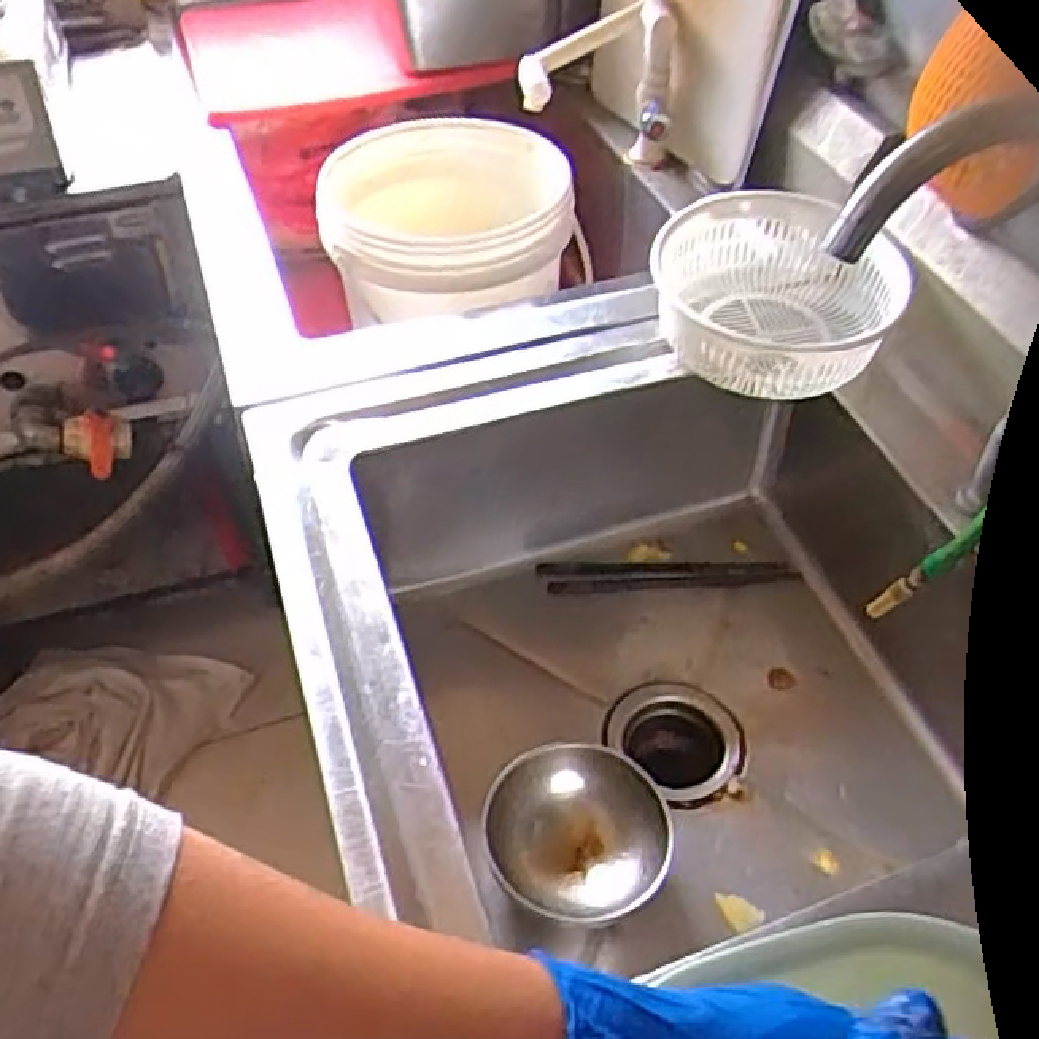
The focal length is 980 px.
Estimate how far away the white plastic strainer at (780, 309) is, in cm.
86.7
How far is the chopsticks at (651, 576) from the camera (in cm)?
94.9
